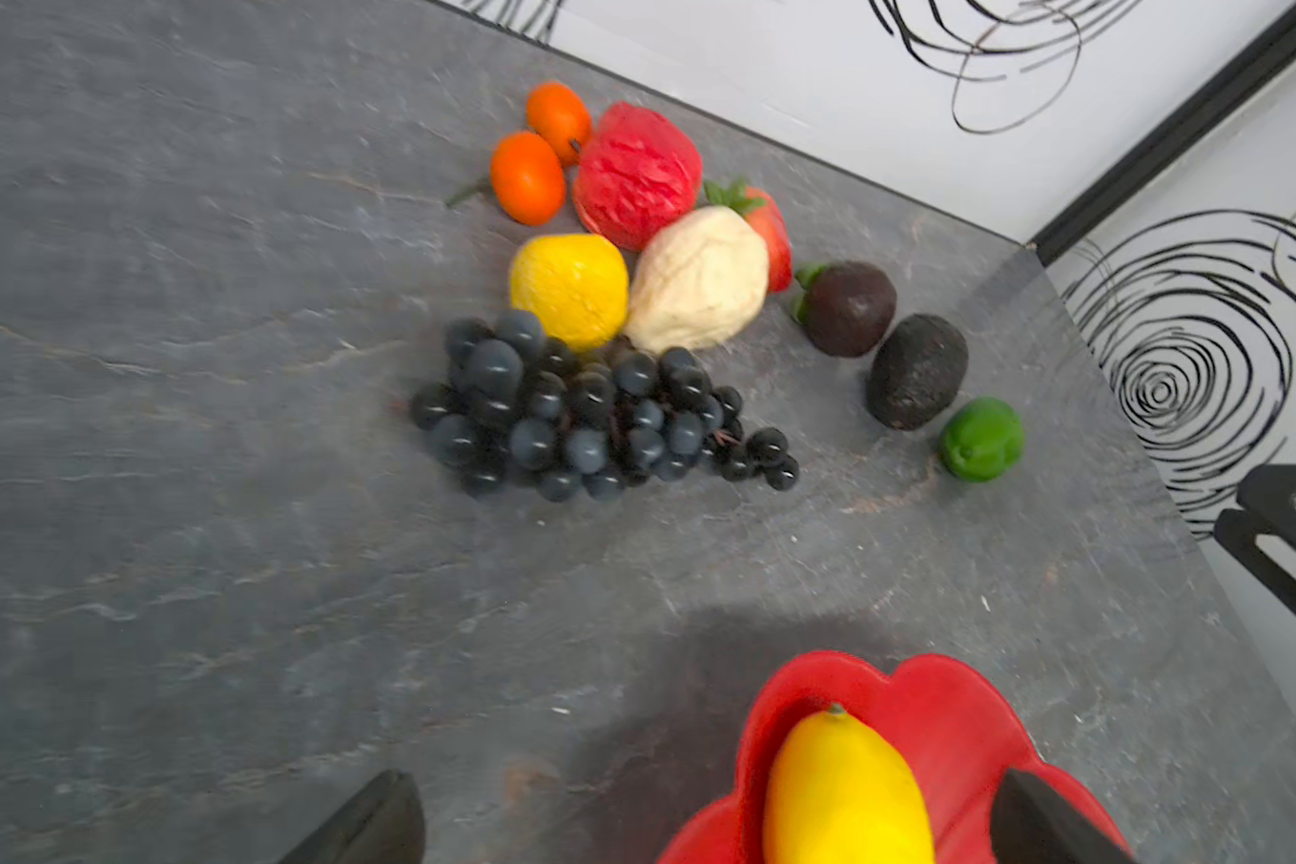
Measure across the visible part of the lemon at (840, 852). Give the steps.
True size ≈ 5.8 cm
Edge pixels: (764, 859), (933, 845)
Apparent size = √((933 - 764)² + (859 - 845)²) = 170 px
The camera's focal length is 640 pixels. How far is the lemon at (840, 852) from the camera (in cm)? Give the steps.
Depth = focal length × true size / apparent size = 640 × 5.8 / 170 = 21.8 cm
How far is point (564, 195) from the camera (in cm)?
35.6
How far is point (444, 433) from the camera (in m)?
0.238
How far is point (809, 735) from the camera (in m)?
0.235
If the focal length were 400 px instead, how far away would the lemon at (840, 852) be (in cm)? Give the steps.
Depth = focal length × true size / apparent size = 400 × 5.8 / 170 = 13.6 cm
